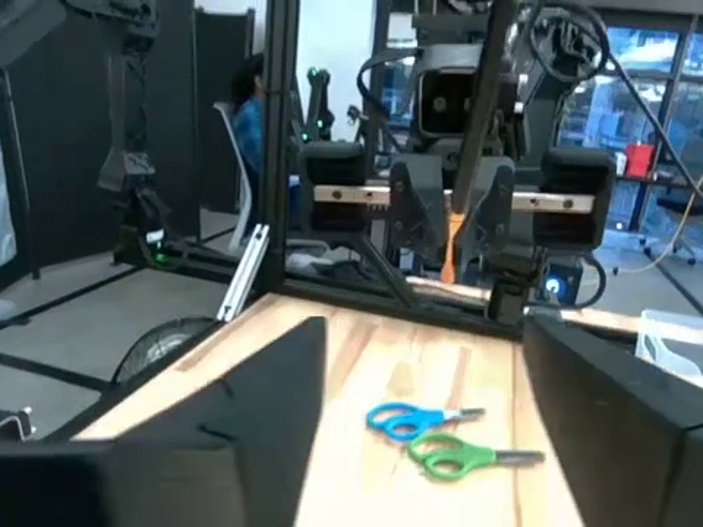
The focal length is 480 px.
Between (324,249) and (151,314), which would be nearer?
(324,249)

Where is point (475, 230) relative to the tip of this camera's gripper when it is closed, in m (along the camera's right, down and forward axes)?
(0.045, -0.035, 0.139)

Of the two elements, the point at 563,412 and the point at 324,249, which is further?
the point at 324,249

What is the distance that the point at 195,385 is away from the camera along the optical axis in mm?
508

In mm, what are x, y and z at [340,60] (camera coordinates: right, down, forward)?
(-75, -1488, 3508)

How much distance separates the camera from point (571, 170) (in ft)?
0.859

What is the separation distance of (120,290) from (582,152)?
2.828 metres

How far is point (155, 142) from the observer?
3054 millimetres

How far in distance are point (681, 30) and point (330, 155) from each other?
14.789 feet

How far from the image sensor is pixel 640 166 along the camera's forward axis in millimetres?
3447

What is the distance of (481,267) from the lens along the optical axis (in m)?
0.659

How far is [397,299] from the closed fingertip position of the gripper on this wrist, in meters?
0.602

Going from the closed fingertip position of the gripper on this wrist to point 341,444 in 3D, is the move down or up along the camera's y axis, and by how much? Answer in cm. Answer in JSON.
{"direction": "down", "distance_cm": 14.7}

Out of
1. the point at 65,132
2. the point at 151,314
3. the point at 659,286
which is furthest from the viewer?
the point at 659,286

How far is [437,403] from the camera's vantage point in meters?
0.505

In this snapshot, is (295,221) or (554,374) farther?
(295,221)

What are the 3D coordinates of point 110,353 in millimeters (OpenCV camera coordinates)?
(-1012, 380, 2108)

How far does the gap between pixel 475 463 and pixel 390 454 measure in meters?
0.076

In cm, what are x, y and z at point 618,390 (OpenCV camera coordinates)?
(4.0, 1.9, 6.8)

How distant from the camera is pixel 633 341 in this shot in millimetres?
635

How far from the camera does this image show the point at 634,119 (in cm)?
355.6

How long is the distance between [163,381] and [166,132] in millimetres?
2928

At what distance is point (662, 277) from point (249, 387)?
4.243 m

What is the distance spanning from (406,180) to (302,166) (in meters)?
0.068

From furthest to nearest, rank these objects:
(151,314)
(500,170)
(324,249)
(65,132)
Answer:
(65,132) > (151,314) > (324,249) > (500,170)

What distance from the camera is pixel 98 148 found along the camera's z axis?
2.889 metres

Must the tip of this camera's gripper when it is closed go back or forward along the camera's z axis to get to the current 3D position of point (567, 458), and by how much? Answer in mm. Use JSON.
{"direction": "back", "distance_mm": 23}
